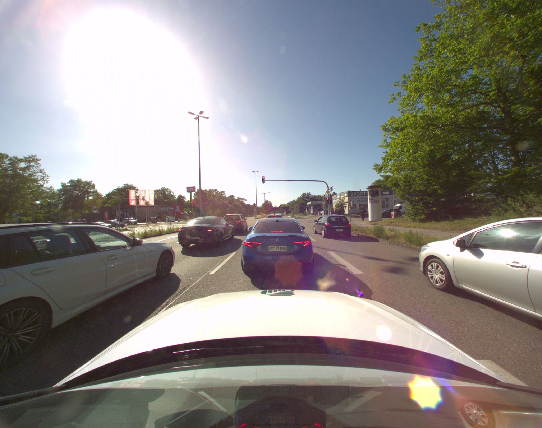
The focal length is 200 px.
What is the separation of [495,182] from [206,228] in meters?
14.0

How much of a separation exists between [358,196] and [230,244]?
51609 millimetres

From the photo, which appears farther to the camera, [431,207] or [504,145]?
[431,207]

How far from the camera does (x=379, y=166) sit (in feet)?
81.4

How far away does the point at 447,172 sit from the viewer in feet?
48.0

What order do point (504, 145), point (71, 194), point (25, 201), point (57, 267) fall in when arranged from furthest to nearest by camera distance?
point (71, 194)
point (25, 201)
point (504, 145)
point (57, 267)

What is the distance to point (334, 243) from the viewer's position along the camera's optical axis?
33.8 ft

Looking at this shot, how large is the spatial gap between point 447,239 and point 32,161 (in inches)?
1381

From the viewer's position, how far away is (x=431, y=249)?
13.7 feet

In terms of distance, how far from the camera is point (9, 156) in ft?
66.4

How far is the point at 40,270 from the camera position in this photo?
7.81ft

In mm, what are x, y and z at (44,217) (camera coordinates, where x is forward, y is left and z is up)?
(79878, 90796, -1720)

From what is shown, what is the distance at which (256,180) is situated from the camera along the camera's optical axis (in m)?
61.7

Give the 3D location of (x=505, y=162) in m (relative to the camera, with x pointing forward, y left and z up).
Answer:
(10.09, -11.49, 2.47)

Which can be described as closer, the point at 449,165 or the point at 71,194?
the point at 449,165

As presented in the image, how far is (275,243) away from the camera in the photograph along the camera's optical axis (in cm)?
470

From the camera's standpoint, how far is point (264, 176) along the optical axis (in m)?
24.4

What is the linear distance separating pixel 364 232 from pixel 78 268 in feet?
43.7

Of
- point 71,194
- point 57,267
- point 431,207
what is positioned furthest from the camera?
point 71,194

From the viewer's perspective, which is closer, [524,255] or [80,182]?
[524,255]

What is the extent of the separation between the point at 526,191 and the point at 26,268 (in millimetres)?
16011

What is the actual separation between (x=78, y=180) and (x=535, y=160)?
111m

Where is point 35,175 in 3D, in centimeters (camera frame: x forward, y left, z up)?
(2197, 2594, 403)
